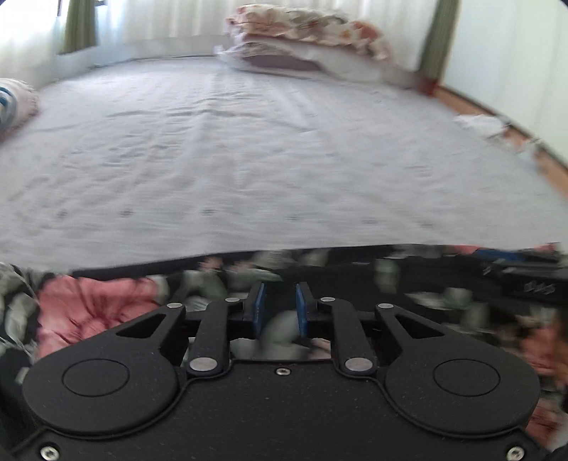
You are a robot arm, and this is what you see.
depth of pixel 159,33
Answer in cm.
109.8 cm
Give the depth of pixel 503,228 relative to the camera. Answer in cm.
33.4 cm
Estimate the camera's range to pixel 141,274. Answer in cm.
17.2 cm
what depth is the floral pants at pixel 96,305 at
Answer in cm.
13.8 cm
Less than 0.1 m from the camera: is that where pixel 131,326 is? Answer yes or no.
Yes
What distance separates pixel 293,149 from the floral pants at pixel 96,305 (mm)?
330 mm
